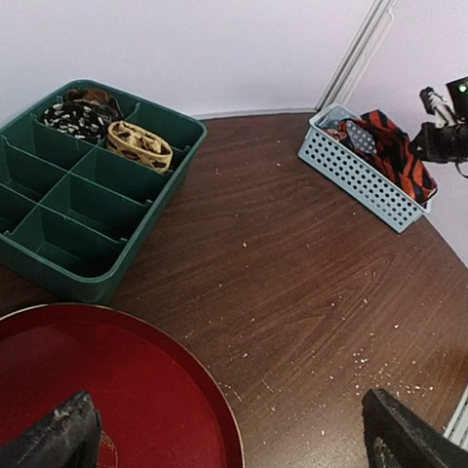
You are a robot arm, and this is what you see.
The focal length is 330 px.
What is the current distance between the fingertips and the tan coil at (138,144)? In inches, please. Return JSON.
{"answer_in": 14.3}
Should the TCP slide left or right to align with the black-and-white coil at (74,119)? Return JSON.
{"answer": "left"}
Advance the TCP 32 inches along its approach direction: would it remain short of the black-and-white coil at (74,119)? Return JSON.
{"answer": false}
